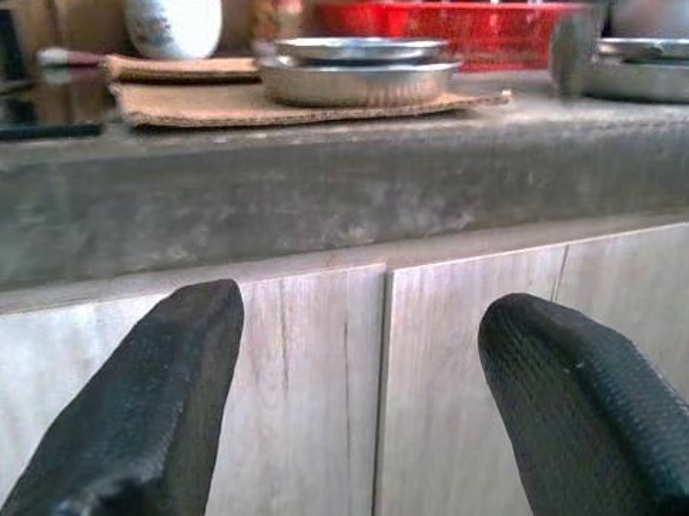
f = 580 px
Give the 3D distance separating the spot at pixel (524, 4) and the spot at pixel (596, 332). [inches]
~28.6 in

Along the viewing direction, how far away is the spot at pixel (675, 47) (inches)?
~18.5 in

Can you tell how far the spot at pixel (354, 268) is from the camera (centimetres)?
~37.3 cm

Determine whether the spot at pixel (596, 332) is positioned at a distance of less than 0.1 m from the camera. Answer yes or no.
yes

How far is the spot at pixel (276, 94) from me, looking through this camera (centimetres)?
~39.1 cm

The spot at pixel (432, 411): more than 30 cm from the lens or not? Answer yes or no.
yes

